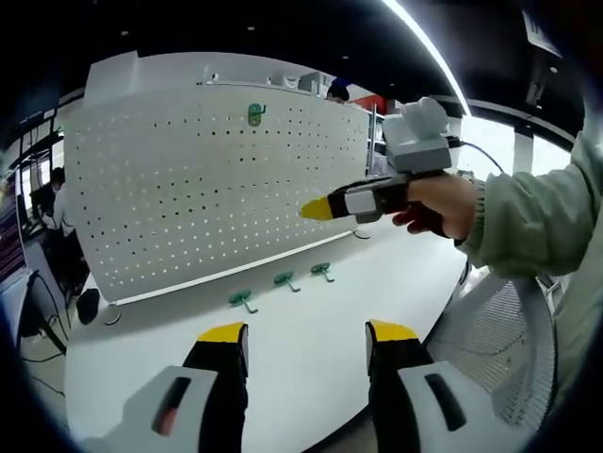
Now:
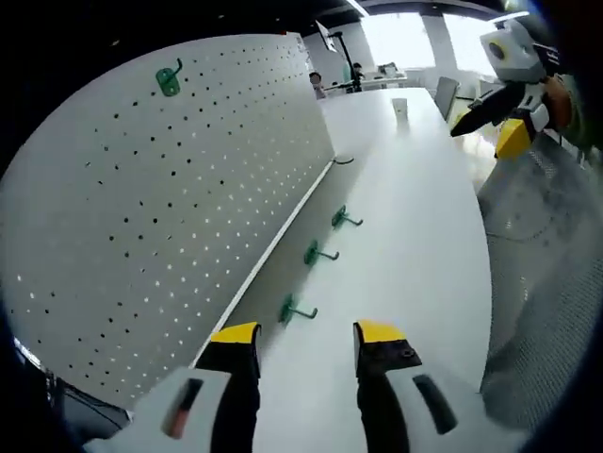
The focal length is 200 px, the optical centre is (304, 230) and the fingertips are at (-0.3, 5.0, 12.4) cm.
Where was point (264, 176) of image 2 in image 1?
[296, 209]
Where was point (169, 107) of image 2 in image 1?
[247, 132]
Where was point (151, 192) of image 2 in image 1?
[212, 176]
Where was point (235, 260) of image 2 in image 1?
[232, 251]
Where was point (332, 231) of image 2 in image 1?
[308, 275]
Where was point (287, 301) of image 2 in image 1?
[243, 294]
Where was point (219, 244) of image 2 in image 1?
[229, 234]
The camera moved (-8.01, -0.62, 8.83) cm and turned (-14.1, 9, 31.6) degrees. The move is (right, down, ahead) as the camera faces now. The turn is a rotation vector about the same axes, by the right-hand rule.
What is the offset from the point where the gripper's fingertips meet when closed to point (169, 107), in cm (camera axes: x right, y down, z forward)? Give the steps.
In image 1: (247, 132)
Lens distortion: too large to triangulate
Estimated depth ~ 15.8 cm
Right of the camera ~ -15.7 cm
Down from the camera ~ -14.4 cm
Offset = (right, down, depth) - fingertips = (-15.7, -14.4, 15.8) - (-0.3, 5.0, 12.4) = (-15.4, -19.4, 3.4) cm
Between the fingers? no
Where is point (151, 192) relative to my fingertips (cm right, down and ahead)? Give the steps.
In image 1: (212, 176)
Lens distortion: too large to triangulate
Estimated depth ~ 16.6 cm
Right of the camera ~ -16.6 cm
Down from the camera ~ -4.2 cm
Offset = (right, down, depth) - fingertips = (-16.6, -4.2, 16.6) - (-0.3, 5.0, 12.4) = (-16.3, -9.2, 4.2) cm
Between the fingers? no
